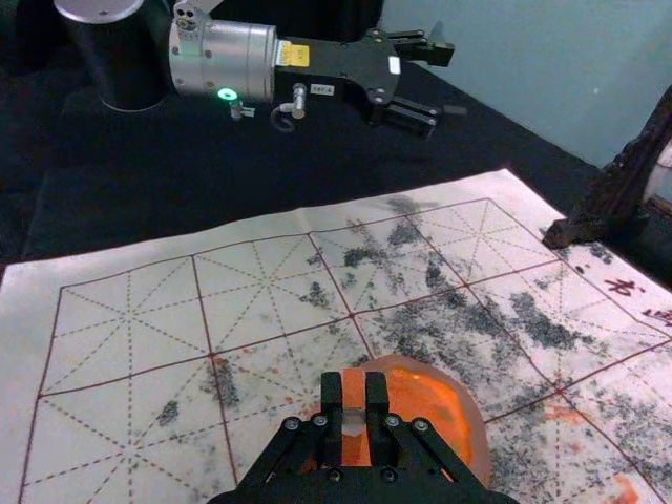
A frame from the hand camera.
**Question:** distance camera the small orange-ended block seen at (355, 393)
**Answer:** 159 mm or so.

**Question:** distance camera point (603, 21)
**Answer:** 444 mm or so.

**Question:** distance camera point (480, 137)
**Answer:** 532 mm or so.

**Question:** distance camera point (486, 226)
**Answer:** 386 mm or so.

